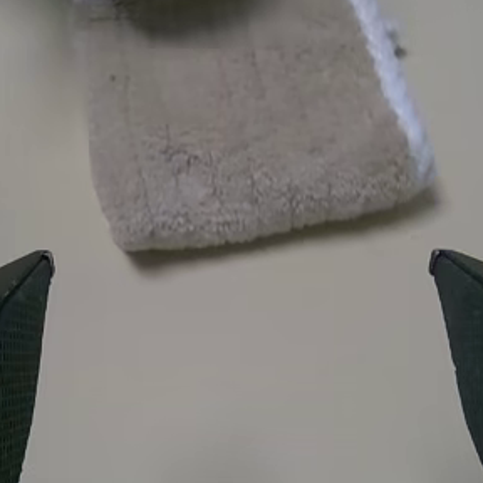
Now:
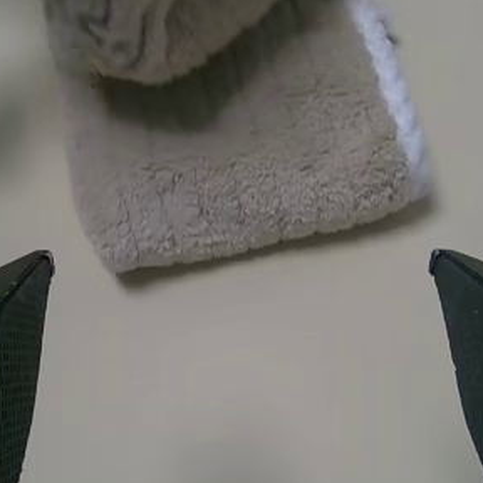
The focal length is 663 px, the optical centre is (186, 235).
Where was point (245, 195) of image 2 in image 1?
[259, 173]
